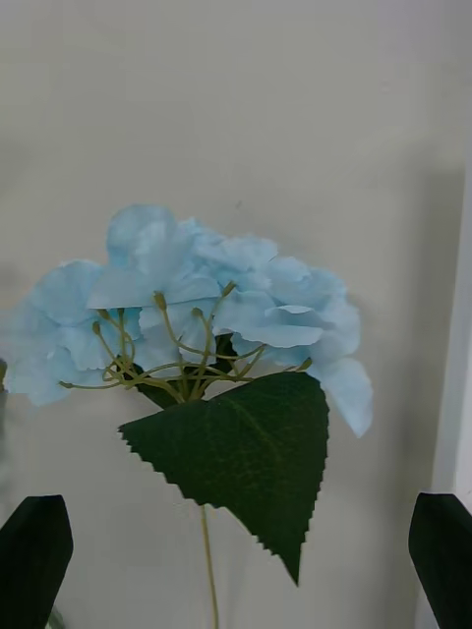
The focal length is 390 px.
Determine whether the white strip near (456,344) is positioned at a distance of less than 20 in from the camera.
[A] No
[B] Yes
B
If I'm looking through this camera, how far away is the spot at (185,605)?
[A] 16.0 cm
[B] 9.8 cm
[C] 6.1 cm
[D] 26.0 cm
D
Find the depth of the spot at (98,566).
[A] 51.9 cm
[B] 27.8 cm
B
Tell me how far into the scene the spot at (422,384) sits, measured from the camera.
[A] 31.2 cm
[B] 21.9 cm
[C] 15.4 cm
B
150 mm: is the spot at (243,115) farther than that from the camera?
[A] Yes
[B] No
A
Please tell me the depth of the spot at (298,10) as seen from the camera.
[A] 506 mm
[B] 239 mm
B
